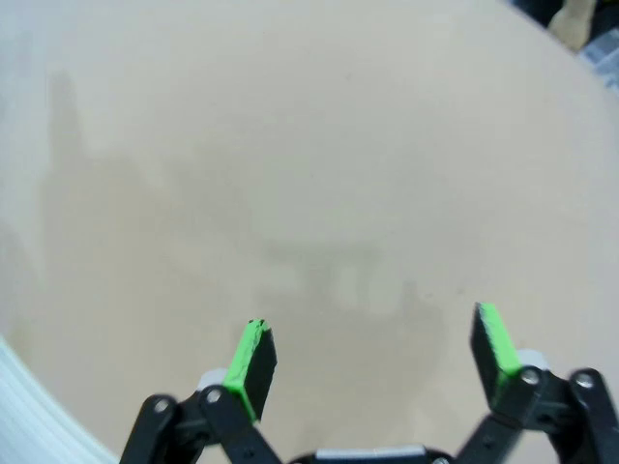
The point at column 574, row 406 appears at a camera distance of 0.07 metres.
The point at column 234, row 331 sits 0.26 metres from the camera.
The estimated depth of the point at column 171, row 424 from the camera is 0.08 metres.
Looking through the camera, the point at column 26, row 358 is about 0.23 metres away.
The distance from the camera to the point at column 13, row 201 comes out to 0.24 metres.
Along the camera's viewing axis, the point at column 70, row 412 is 0.24 metres out.
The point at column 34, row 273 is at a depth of 0.24 metres.
